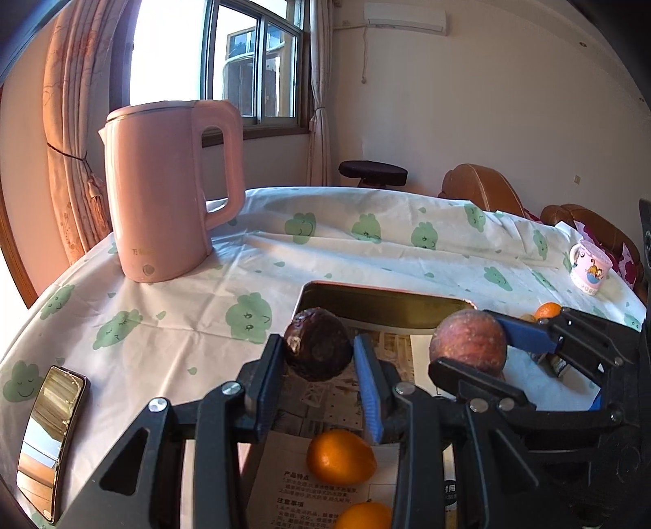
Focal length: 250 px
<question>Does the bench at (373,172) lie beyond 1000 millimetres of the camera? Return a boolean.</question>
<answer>True</answer>
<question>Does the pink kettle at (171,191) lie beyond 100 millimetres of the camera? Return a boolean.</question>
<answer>True</answer>
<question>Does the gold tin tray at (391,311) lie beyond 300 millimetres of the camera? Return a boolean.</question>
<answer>False</answer>
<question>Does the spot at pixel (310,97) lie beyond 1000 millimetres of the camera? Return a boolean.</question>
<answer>True</answer>
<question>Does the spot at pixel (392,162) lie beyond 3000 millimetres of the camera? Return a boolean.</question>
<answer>False</answer>
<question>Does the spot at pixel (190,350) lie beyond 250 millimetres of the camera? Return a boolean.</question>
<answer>False</answer>
